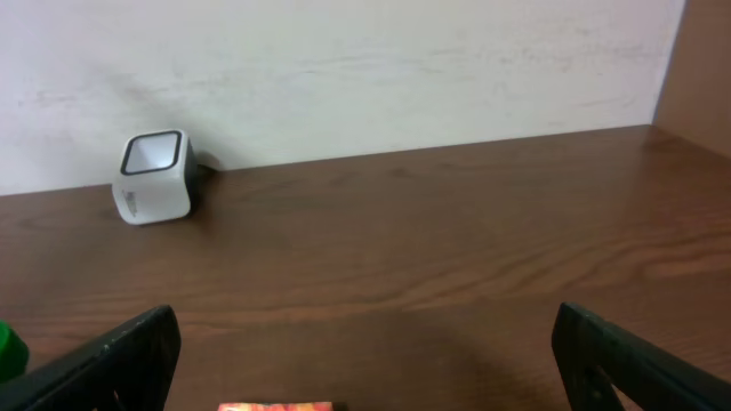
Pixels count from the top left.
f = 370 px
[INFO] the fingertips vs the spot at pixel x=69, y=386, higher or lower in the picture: higher
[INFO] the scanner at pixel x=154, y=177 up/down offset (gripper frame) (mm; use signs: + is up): -86
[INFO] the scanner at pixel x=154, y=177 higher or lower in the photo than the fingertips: higher
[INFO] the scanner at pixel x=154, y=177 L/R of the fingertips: left
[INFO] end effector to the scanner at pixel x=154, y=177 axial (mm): 348
